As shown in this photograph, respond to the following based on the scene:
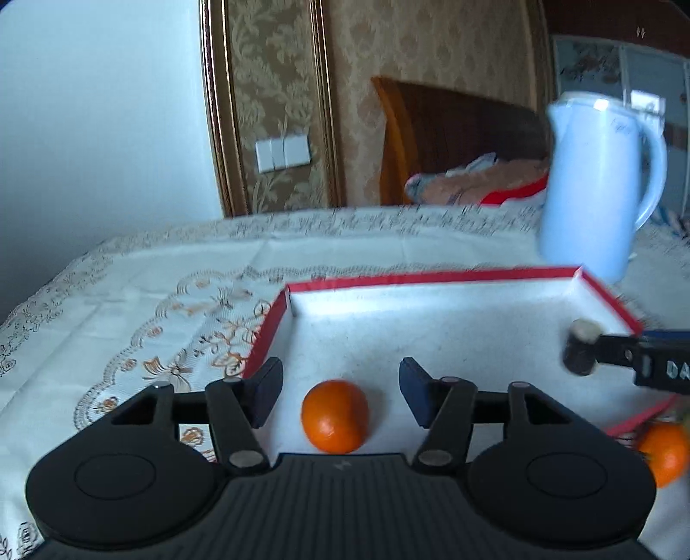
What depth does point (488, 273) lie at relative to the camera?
0.972 feet

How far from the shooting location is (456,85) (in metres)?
1.381

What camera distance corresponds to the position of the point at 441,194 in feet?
3.422

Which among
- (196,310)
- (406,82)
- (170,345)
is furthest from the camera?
(406,82)

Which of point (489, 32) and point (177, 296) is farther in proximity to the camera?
point (489, 32)

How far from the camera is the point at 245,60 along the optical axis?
73.2 centimetres

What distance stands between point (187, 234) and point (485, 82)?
190.1 centimetres

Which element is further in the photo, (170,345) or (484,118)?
(484,118)

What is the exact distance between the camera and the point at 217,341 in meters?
0.288

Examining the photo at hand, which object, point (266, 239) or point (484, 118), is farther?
point (484, 118)

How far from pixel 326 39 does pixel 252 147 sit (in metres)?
0.487

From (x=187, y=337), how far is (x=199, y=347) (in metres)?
0.030

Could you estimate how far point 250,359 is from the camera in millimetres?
217

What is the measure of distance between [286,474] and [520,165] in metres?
1.795

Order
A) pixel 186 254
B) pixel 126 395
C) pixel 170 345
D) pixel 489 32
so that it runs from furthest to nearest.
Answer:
pixel 489 32 > pixel 186 254 > pixel 170 345 > pixel 126 395

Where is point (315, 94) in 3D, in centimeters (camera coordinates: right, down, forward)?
(-8.3, -62.6, 91.2)

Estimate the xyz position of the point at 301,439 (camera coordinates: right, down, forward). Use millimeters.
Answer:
(-26, 99, 192)

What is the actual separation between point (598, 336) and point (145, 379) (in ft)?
1.248

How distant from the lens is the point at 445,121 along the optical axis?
125.5 centimetres

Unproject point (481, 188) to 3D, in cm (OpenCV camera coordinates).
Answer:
(50.5, -35.5, 104.9)

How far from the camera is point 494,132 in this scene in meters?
1.525

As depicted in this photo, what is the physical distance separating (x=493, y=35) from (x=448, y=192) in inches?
60.50

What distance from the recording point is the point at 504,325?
0.885ft
